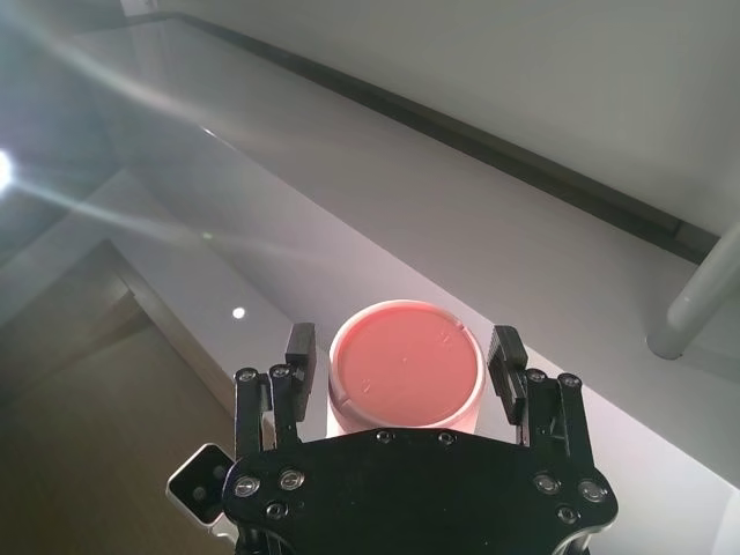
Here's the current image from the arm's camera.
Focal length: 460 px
**quick check: the point at (271,269) or the point at (538,288) closer to cam?**
point at (538,288)

**Which is farther away in this picture, the point at (612,76) or the point at (115,369)?**
point at (115,369)

**distance camera the point at (6,369)
Use meters. Leave out the unit.**
1.4

**Which has more distance from the camera: the point at (1,295) or the point at (679,515)?**
point at (1,295)

**How much is the distance from the point at (6,369) to the point at (1,295) (meters)? Leave out the unit.**
0.3

